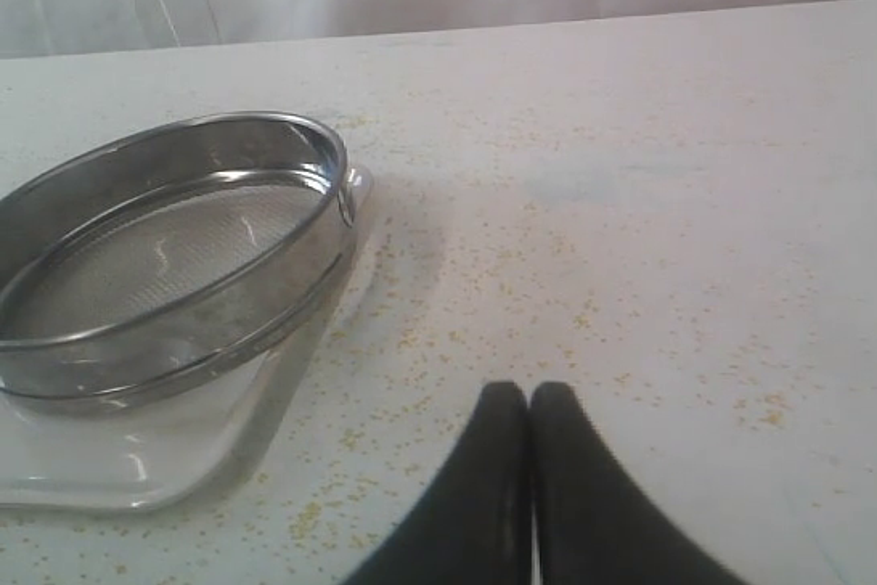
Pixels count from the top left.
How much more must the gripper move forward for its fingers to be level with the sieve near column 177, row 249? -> 337 mm
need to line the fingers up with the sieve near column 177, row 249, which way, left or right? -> left
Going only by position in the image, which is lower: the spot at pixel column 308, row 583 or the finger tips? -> the spot at pixel column 308, row 583
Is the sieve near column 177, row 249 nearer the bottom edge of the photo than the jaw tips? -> no
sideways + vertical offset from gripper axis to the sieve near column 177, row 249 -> 194 mm to the left, 98 mm down
